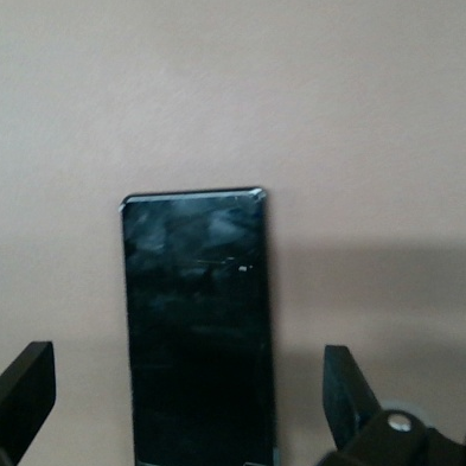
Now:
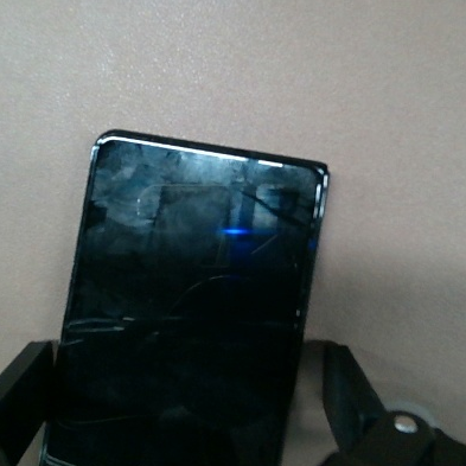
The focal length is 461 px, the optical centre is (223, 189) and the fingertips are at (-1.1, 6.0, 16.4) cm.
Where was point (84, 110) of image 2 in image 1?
[107, 186]
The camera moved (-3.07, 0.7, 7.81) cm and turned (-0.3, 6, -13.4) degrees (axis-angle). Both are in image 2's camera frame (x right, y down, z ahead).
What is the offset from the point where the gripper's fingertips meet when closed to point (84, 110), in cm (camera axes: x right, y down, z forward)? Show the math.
Same point in image 1: (107, 186)
Lens distortion: small
Without the rotation = (107, 186) rotated by (0.3, -6, 13.4) degrees = (59, 150)
Shift in y = 150 - 110 = 40 px
Pixels from centre = 150 - 189 = -39 px
Depth = (focal length * move down - pixels from centre * move ahead) / shift = (461 * 0.7 - (-39) * 7.81) / 40 = (322.7 - (-304.59)) / 40 = 627.29 / 40 = 15.7 cm
Right of the camera = (x - centre x) * depth / focal length = (84 - 223) * 15.7 / 461 = -4.7 cm
Down from the camera = (y - centre y) * depth / focal length = (110 - 189) * 15.7 / 461 = -2.7 cm
From the fingertips = (right, down, depth) - fingertips = (-4.7, -2.7, 15.7) - (-1.1, 6.0, 16.4) = (-3.6, -8.7, -0.7) cm
Would the fingertips close on that exact spot? no
